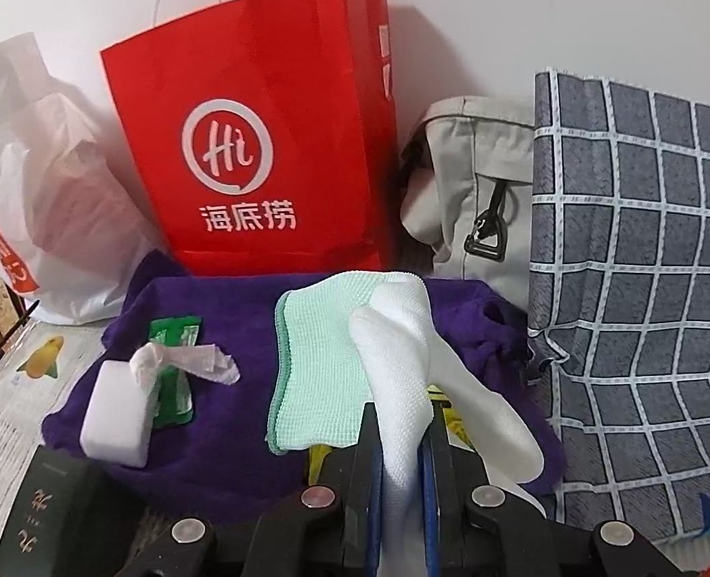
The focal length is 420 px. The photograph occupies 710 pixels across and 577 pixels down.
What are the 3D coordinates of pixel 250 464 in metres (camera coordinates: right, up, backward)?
(-0.075, -0.120, -0.265)

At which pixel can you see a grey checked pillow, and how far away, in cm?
(672, 289), 22.8 cm

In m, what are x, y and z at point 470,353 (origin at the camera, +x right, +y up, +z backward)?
(0.080, -0.045, -0.279)

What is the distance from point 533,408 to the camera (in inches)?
9.46

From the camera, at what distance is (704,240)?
21.6cm

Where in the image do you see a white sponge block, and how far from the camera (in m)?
[117, 424], 0.258 m

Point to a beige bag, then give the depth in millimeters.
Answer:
(476,187), 311 millimeters

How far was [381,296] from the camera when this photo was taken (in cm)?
13.9

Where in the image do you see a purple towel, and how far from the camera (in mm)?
(232,391), 318 mm

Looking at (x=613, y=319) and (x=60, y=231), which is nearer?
(x=613, y=319)

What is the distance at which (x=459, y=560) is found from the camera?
0.057 m

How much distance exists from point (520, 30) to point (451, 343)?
295 mm

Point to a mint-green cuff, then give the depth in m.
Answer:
[317, 373], 0.150 m

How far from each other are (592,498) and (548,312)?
120mm

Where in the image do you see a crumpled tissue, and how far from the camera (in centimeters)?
(198, 360), 32.2 centimeters

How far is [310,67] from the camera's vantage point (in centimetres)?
26.3

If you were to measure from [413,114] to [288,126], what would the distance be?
14.8cm

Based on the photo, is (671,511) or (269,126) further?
(269,126)

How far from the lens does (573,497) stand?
189 millimetres

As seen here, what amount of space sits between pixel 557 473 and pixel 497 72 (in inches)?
13.61

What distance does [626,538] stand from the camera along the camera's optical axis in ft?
0.167

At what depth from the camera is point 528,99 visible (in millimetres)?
266
